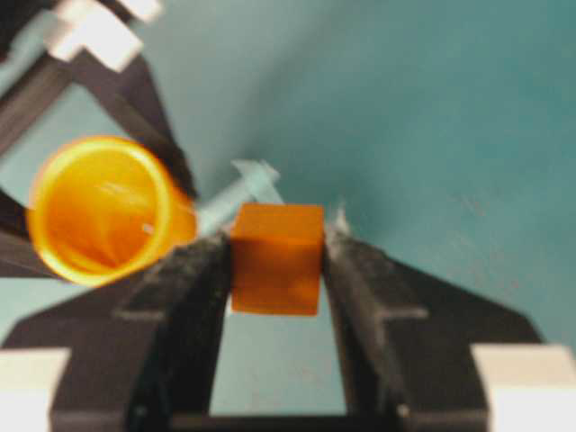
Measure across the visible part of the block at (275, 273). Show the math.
Physical size ≈ 2.9 cm
Opposite edges: (274, 314), (279, 204)
Apparent size = √((279 − 274)² + (314 − 204)²) = 110 px
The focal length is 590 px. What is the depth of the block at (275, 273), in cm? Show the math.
Depth = focal length × physical size ÷ apparent size = 590 × 2.9 ÷ 110 = 15.6 cm
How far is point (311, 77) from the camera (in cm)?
31.5
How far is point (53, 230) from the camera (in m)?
0.183
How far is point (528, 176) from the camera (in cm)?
27.3
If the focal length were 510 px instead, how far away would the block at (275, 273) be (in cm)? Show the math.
Depth = focal length × physical size ÷ apparent size = 510 × 2.9 ÷ 110 = 13.4 cm
